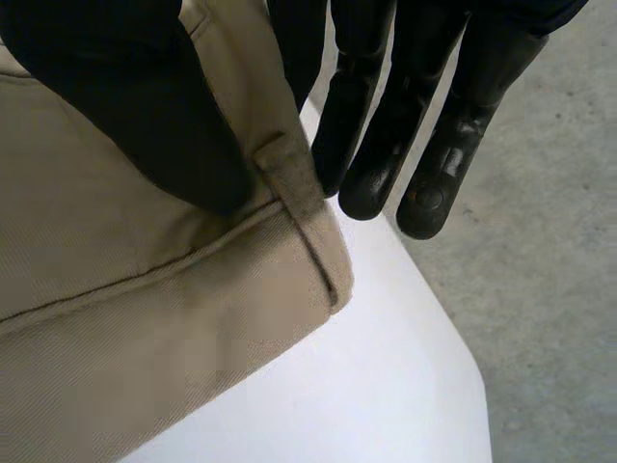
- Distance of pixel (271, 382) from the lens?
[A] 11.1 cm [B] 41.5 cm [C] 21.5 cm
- C
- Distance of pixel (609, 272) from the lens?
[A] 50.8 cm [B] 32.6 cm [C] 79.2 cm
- A
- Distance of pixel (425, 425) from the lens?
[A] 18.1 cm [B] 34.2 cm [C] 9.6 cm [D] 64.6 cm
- B
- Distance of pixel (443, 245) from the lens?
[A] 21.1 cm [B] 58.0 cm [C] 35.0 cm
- B
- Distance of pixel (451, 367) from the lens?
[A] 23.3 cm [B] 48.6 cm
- B
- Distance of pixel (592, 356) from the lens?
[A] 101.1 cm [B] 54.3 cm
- B
